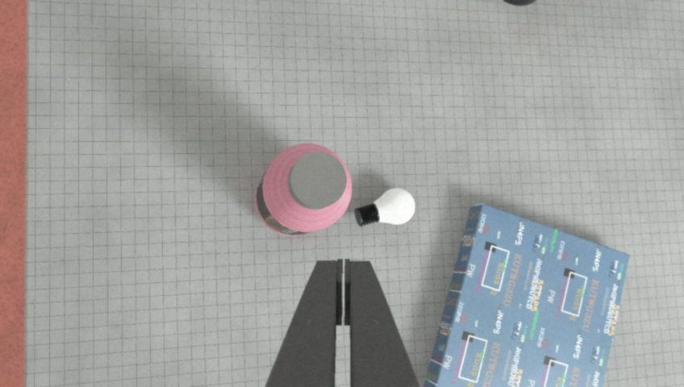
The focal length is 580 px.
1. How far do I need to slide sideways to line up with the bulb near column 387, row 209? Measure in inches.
Right by 1.2 in.
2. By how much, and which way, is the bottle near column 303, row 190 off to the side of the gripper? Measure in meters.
Left by 0.021 m.
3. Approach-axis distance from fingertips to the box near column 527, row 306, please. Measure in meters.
0.203 m.
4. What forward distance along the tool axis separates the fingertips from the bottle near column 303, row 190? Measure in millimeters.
121 mm.
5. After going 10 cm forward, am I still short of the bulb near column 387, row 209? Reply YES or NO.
YES.
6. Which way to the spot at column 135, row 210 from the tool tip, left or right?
Left.
